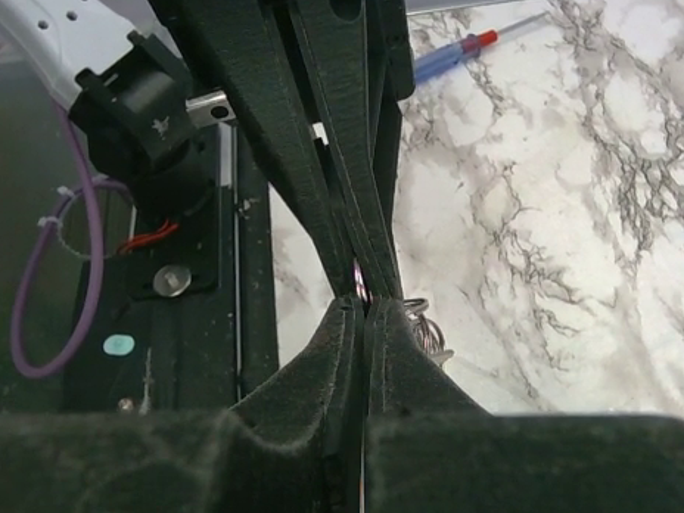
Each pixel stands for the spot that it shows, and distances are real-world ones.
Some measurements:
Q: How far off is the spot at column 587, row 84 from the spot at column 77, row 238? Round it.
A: 50 cm
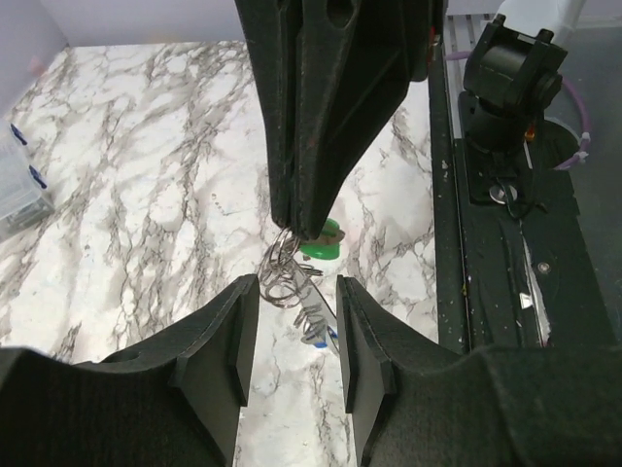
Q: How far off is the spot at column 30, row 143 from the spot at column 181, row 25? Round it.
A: 34 cm
